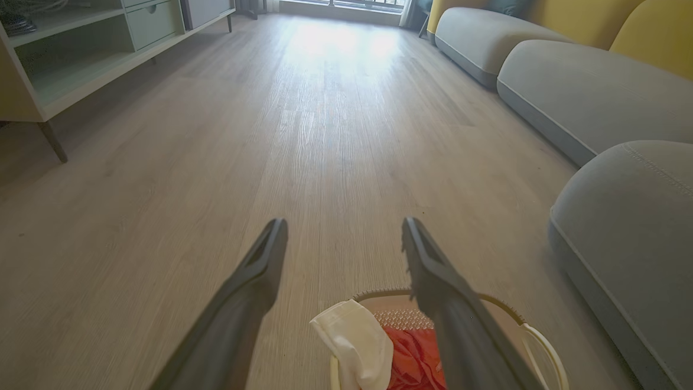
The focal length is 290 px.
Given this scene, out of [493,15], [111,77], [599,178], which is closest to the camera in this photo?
[599,178]

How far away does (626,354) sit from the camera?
0.503m

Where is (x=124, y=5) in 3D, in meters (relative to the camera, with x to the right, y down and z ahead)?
(-0.791, -0.676, 0.994)

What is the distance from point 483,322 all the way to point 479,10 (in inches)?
108.97

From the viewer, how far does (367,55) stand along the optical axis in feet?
7.008

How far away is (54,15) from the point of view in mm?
825

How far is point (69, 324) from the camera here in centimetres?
52.3

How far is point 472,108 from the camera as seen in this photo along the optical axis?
152.1cm

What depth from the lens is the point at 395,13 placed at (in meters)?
3.269

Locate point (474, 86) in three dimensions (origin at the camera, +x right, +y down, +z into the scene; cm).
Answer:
(82.1, -69.8, 181.5)

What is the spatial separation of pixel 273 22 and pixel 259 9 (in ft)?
1.044

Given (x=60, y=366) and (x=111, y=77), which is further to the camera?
(x=111, y=77)

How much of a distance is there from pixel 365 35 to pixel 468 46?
1.127 meters

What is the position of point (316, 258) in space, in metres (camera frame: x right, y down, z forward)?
(-0.070, 0.149, 0.683)

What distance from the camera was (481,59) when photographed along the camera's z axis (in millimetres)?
1762

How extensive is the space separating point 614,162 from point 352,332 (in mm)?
600

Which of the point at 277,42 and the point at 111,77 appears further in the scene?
the point at 277,42

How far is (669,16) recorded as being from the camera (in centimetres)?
122.7

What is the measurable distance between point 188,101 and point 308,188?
0.791 m

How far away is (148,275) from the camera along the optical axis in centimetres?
61.3

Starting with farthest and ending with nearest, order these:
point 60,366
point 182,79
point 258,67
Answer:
point 258,67 > point 182,79 > point 60,366

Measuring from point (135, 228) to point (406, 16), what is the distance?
3.480 metres

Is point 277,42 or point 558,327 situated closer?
point 558,327
